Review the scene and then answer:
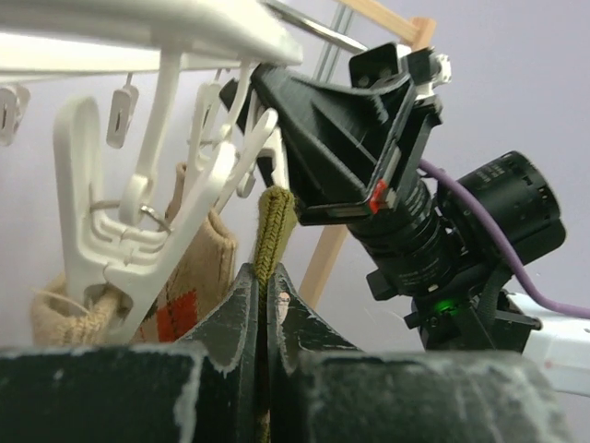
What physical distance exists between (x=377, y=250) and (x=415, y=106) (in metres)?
0.096

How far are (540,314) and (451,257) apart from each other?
8.0 cm

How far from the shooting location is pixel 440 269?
284 mm

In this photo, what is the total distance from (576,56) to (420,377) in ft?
2.547

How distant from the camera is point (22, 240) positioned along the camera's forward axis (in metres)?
0.527

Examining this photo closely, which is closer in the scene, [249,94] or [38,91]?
[249,94]

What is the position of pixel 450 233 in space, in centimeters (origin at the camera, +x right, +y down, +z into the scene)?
(11.0, 0.8, 29.0)

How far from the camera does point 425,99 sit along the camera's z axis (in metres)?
0.252

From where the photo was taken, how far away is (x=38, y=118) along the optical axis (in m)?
0.476

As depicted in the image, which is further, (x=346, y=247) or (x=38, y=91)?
(x=346, y=247)

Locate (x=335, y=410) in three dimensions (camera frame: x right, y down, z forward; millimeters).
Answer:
(3, 15, 31)

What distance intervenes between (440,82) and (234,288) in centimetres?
26.6

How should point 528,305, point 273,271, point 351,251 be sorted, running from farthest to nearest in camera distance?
1. point 351,251
2. point 528,305
3. point 273,271

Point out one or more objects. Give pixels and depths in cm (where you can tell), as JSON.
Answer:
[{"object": "cuff", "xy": [276, 217], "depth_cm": 12.5}, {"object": "argyle sock", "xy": [191, 277]}]

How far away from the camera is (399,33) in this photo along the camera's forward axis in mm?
361

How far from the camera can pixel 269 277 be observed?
124 millimetres

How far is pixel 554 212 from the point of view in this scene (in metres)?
0.268

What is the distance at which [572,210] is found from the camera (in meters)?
0.648
